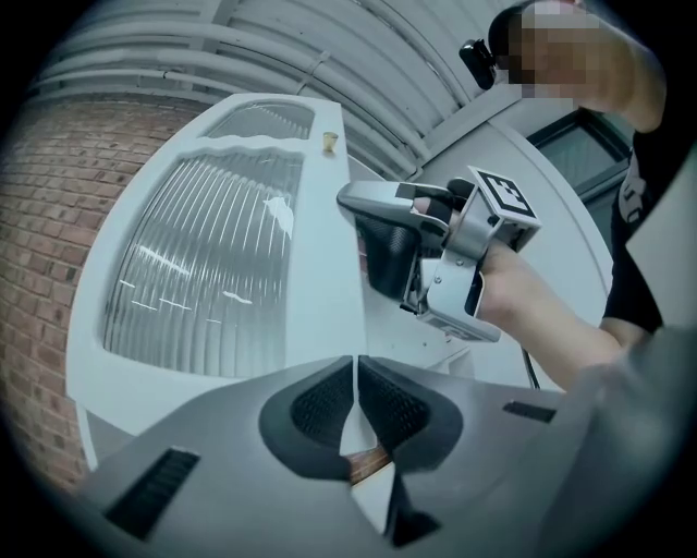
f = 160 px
Operator: Compute the depth of the surface at (395,252) in camera coordinates. (in inches)
Robot: About 6.2 inches.
Operator: Which object, the surface at (392,265) or the surface at (406,152), has more distance to the camera?
Robot: The surface at (406,152).
Operator: Check whether the distance from the camera to the surface at (477,206) exceeds 10 inches.
Robot: No.
Operator: Find the distance between the surface at (445,270) and the camera. (in inches)
Robot: About 4.2 inches.
